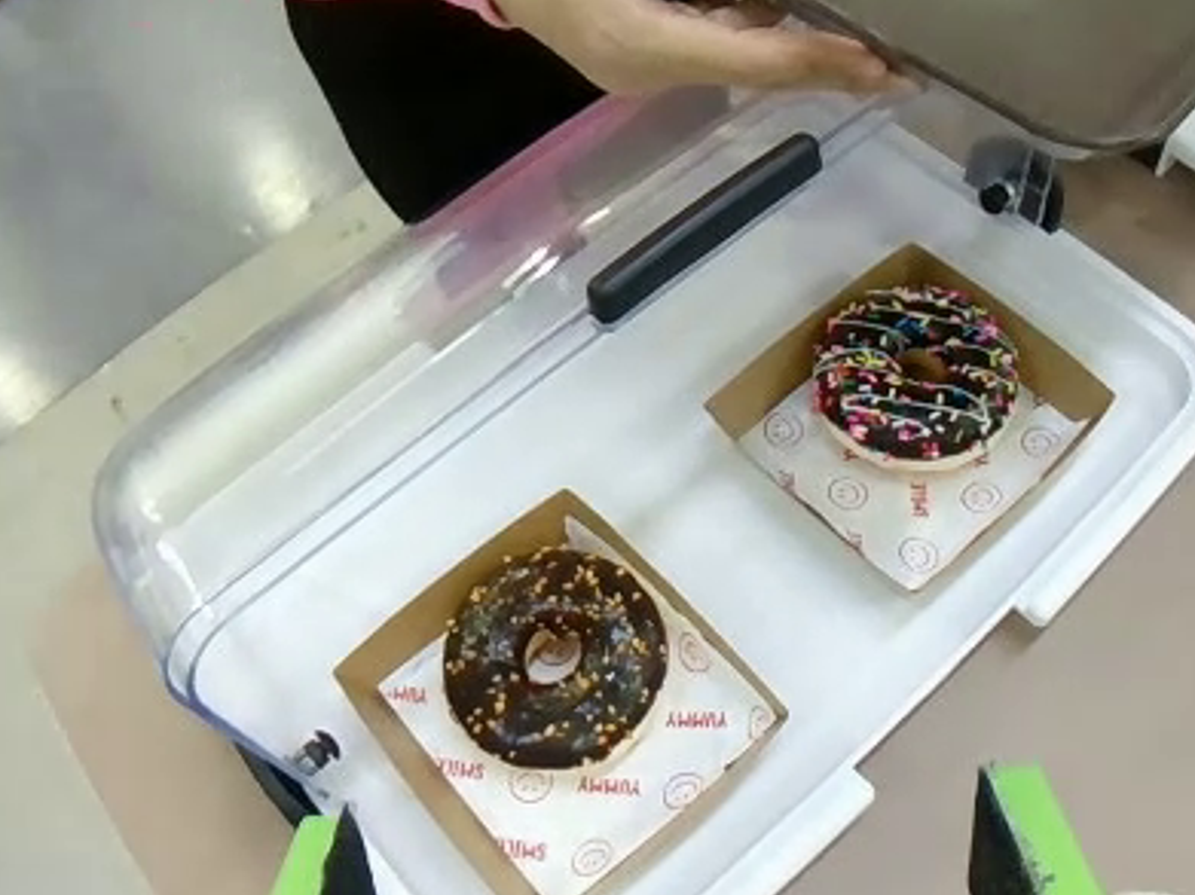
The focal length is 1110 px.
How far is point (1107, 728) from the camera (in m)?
0.434
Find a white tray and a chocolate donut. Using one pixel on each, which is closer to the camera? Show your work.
White tray: pixel (585, 407), depth ≈ 53.0 cm
Chocolate donut: pixel (563, 722), depth ≈ 42.6 cm
Comparison: 42.6 < 53.0
Closer: chocolate donut
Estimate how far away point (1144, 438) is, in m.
0.481
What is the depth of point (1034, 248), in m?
0.531
